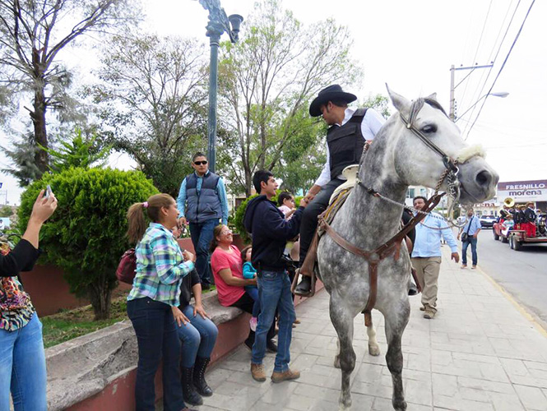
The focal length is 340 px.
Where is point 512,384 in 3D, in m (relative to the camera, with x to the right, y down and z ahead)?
(2.55, 1.91, 3.62)

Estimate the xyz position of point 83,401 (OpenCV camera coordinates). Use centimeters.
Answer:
(-132, 137, 236)

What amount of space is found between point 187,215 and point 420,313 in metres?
4.64

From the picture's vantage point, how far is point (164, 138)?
1562 cm

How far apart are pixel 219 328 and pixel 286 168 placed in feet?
72.9

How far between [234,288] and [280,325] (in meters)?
0.93

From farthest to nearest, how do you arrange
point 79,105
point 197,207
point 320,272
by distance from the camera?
1. point 79,105
2. point 197,207
3. point 320,272

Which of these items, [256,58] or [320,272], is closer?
[320,272]

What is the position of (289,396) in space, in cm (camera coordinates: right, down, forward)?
(17, 192, 340)

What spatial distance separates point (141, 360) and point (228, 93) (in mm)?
15818

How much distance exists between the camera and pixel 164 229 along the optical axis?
2.87m

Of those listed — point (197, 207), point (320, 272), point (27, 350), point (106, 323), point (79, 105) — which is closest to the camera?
point (27, 350)

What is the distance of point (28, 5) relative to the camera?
42.0 feet

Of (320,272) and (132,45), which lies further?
(132,45)

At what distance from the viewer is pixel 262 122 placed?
1741cm

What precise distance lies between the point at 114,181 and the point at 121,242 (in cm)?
80

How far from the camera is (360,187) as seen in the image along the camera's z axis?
279 cm

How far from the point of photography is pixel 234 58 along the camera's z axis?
53.2 ft

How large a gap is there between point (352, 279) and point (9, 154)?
30550 mm

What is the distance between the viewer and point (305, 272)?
3.43m

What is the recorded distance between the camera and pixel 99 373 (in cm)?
288

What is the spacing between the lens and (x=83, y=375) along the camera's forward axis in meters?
2.71

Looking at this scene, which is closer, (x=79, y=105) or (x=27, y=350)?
(x=27, y=350)
